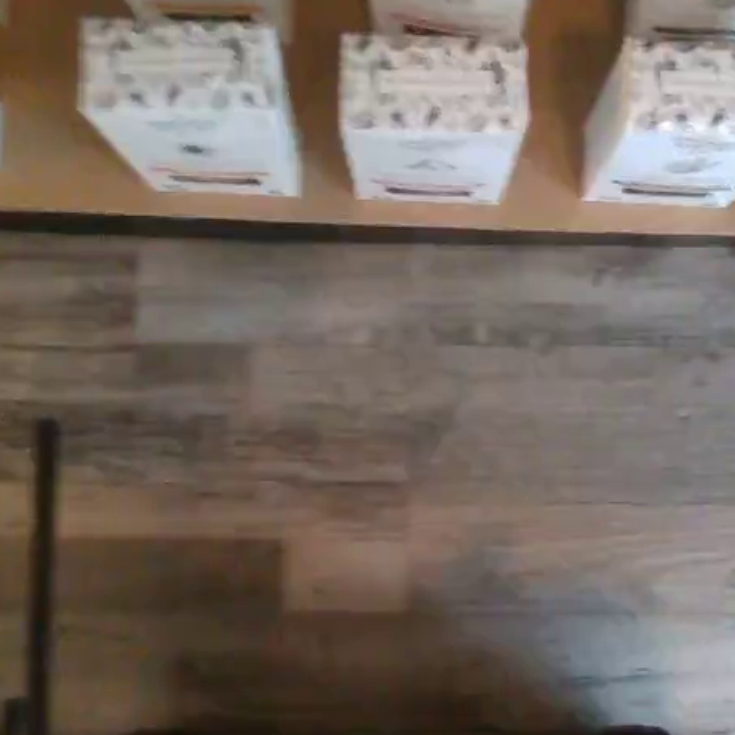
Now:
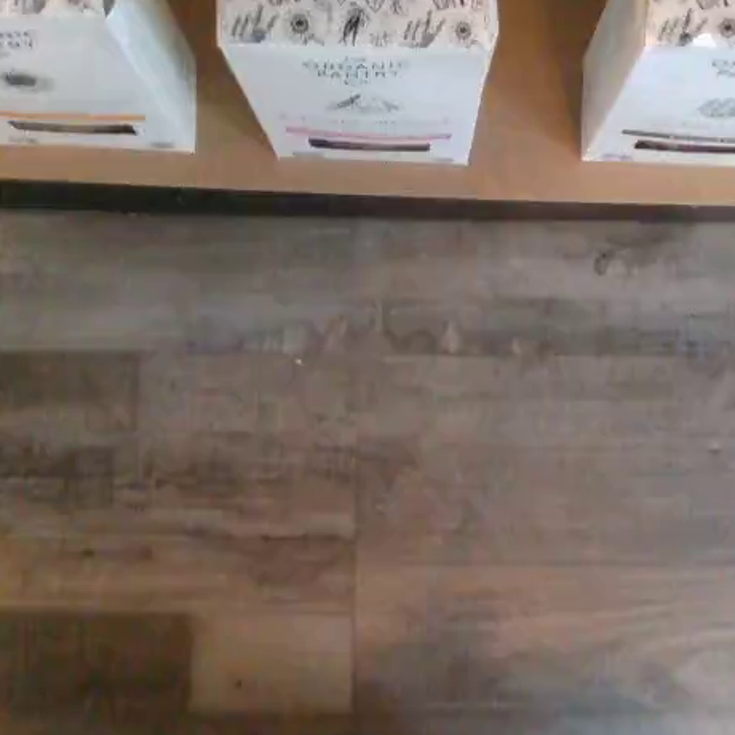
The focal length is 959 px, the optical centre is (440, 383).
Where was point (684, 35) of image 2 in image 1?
[652, 122]
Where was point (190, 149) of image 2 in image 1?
[296, 195]
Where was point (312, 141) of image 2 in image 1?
[388, 189]
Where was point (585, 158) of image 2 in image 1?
[585, 199]
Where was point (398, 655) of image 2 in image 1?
[443, 572]
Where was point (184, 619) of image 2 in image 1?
[278, 543]
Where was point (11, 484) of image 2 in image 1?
[151, 443]
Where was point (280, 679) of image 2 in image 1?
[354, 590]
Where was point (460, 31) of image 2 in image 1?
[504, 120]
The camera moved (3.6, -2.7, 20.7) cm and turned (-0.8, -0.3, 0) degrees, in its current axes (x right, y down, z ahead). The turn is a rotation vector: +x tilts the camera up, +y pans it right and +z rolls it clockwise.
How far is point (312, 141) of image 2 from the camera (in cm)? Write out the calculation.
Same point in image 1: (388, 189)
Lens distortion: small
With the camera's turn undone = (388, 189) rotated by (0.8, 0.3, 0) degrees = (393, 175)
Disparity in x = 393 - 312 = 81 px
Pixels from centre = 393 - 440 = -47 px
Depth = (focal length × move right - pixels from centre × move ahead) / disparity = (959 × 3.6 - (-47) × 20.7) / 81 = (3452.4 - (-972.9)) / 81 = 4425.3 / 81 = 54.6 cm
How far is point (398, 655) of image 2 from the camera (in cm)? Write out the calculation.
Same point in image 1: (443, 572)
Lens distortion: small
With the camera's turn undone = (443, 572) rotated by (0.8, 0.3, 0) degrees = (448, 558)
Disparity in y = 558 - 655 = -97 px
Pixels from centre = 558 - 383 = 175 px
Depth = (focal length × move down - pixels from centre × move ahead) / disparity = (959 × (-2.7) - 175 × 20.7) / (-97) = (-2589.3 - 3622.5) / (-97) = -6211.8 / (-97) = 64.0 cm
